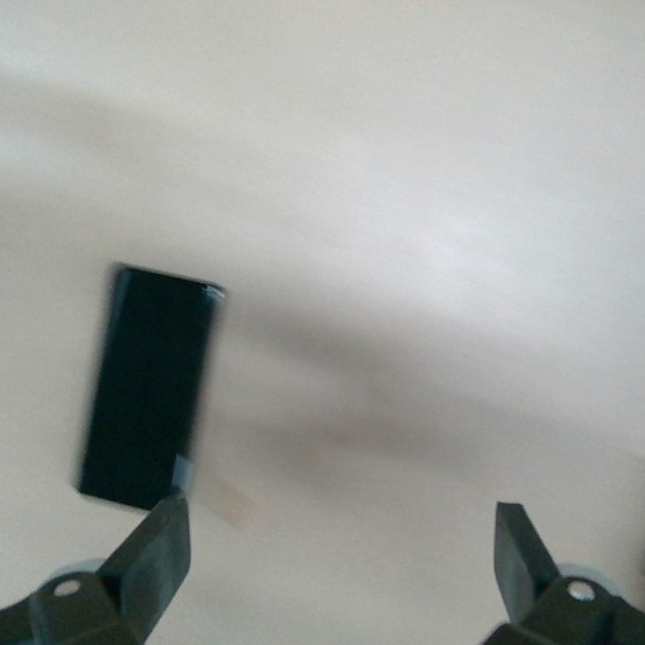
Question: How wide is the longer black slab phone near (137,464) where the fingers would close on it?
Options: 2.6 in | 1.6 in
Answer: 2.6 in

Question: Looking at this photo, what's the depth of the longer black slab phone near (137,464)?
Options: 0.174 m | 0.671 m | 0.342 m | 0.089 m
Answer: 0.342 m

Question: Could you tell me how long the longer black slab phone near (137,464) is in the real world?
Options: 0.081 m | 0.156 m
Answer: 0.156 m

